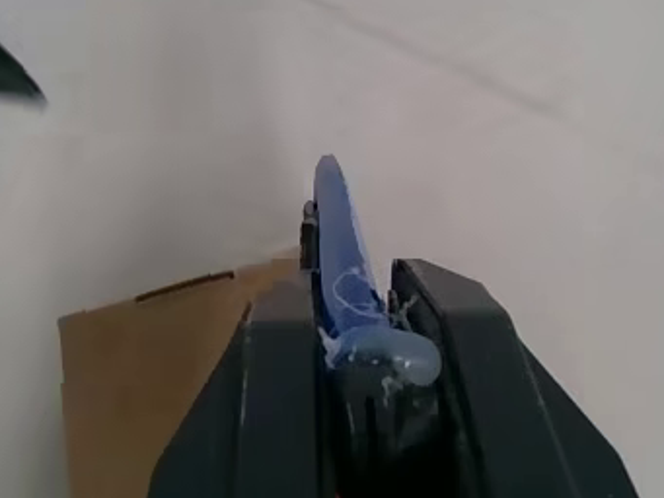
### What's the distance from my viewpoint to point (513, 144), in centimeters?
35 centimeters

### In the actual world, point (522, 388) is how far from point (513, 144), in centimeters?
29 centimeters

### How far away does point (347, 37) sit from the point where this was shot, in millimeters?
396 millimeters

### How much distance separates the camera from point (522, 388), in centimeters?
7 centimeters

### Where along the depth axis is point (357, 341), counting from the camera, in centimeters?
8 centimeters

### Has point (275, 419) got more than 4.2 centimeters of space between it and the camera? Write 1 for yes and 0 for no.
1

